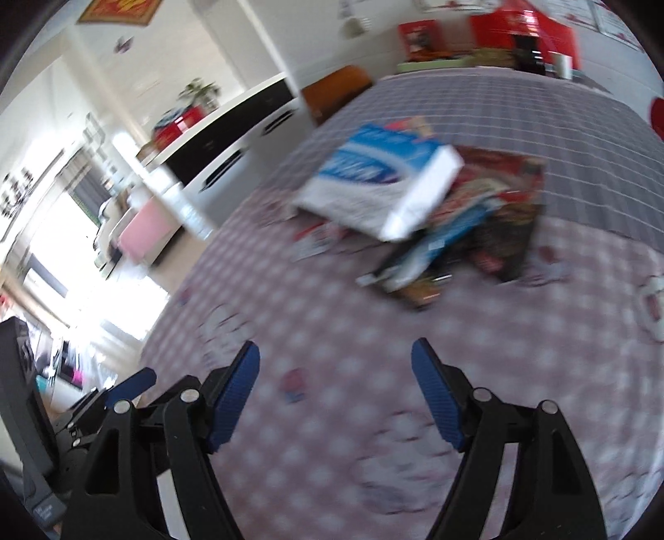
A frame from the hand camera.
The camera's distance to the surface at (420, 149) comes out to 20 cm.
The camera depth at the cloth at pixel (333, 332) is 18 cm.
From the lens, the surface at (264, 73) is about 112 cm away.
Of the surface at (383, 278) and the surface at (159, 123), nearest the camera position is the surface at (383, 278).
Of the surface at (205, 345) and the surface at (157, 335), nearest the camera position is the surface at (205, 345).
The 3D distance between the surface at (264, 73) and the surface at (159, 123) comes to 72 cm.
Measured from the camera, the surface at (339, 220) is 20 cm away.
